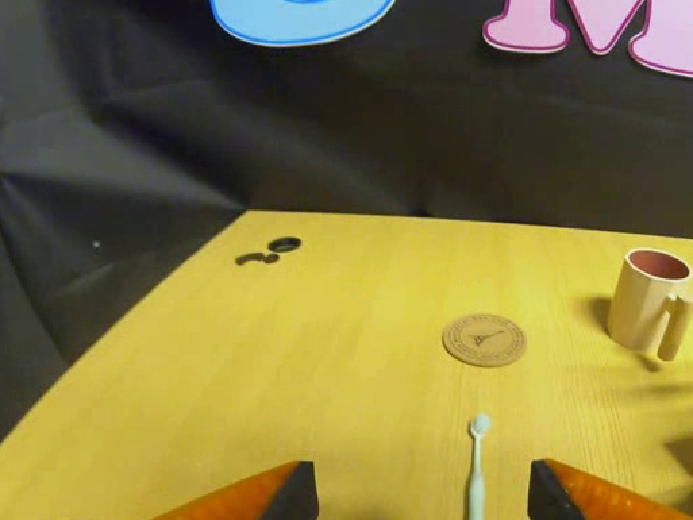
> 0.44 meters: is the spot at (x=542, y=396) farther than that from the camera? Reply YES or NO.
NO.
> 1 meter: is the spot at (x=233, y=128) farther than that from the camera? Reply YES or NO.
NO.
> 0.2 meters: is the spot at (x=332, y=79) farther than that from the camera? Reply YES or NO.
YES.
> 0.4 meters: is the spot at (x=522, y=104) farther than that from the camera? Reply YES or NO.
YES.
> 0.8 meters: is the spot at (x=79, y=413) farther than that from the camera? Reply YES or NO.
NO.
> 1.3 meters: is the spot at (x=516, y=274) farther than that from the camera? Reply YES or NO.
NO.
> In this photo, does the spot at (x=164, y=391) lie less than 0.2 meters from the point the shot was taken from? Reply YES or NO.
NO.
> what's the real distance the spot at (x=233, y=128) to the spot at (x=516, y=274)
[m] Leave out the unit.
0.512
